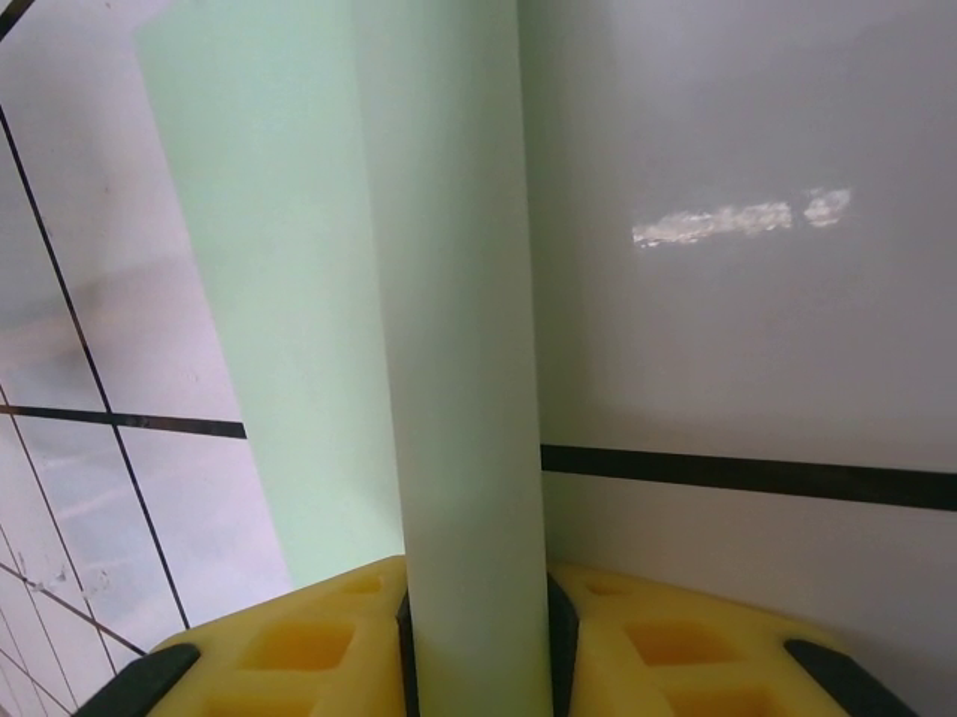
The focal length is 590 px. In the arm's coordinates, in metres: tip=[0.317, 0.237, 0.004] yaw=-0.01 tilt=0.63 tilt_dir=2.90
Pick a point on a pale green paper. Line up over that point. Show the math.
Pale green paper: at (250, 81)
Where the gripper would land: (500, 573)
Error right in the image ≈ -0.044 m
Error up in the image ≈ 0.077 m
Image right, in the arm's axes = (cos(yaw), sin(yaw)) = (cos(-0.01), sin(-0.01)) = (1.000, -0.010)
Image up, in the arm's axes = (-sin(yaw), cos(yaw)) = (0.010, 1.000)
Move = error right * image right + error up * image up = -0.044 * (1.000, -0.010) + 0.077 * (0.010, 1.000) = (-0.043, 0.077) m
New position = tip + move = (0.317, 0.237) + (-0.043, 0.077) = (0.274, 0.314) m
Length of the move = sqrt((-0.043)^2 + 0.077^2) = 0.088 m
Lined up before the move (within 0.02 m)? 0.088 >= 0.02, so no
